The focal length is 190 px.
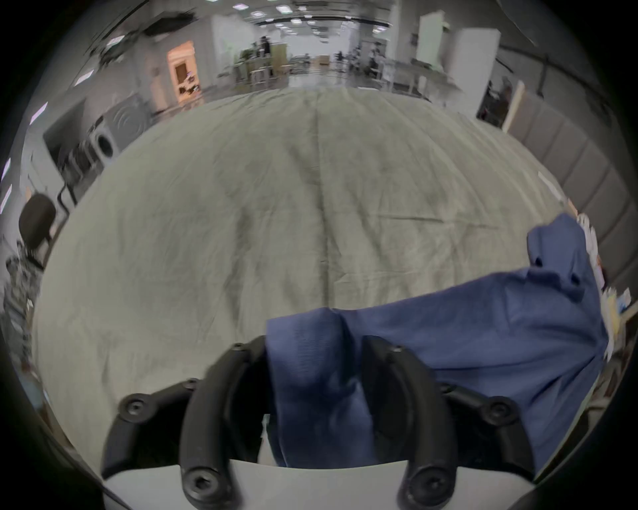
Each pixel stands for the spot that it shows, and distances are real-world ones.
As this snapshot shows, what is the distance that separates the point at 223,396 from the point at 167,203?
0.222 metres

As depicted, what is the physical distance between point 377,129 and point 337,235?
24.7 cm

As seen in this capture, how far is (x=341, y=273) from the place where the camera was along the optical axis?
129mm

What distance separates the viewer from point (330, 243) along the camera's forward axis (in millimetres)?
142

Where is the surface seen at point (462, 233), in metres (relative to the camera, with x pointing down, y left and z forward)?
(-0.022, -0.139, 0.150)

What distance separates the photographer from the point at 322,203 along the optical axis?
164mm

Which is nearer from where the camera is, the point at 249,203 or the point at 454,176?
the point at 249,203

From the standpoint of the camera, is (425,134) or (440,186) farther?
(425,134)

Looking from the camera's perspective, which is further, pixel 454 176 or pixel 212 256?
pixel 454 176

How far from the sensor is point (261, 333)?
0.106 m

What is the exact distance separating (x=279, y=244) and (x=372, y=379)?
114mm

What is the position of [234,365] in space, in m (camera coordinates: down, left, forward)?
(0.056, 0.044, 0.081)

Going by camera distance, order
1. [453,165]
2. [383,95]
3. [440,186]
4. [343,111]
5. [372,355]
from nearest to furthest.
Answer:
1. [372,355]
2. [440,186]
3. [453,165]
4. [343,111]
5. [383,95]

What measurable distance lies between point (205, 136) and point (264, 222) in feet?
0.990

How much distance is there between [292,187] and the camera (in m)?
0.176

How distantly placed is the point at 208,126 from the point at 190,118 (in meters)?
0.237

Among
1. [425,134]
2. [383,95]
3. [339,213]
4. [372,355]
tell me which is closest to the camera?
[372,355]

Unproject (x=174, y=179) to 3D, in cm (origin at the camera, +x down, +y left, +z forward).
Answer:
(-10.8, 20.5, 20.3)

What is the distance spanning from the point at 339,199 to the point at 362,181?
39mm

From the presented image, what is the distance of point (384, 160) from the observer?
20.9 centimetres

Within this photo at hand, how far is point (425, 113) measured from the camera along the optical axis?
1.261 ft

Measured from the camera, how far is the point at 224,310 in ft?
0.373

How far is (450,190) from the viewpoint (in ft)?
0.606
